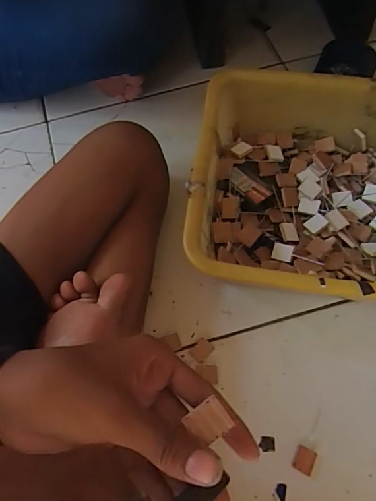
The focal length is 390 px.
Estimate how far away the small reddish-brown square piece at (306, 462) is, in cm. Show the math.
Edge pixels: (309, 447), (300, 472)
Actual size ≈ 2.7 cm
Size in pixels = sqrt((309 - 300)^2 + (472 - 447)^2) = 27 px
Distance from the camera = focal length * actual size / size in pixels = 390 * 2.7 / 27 = 39.0 cm
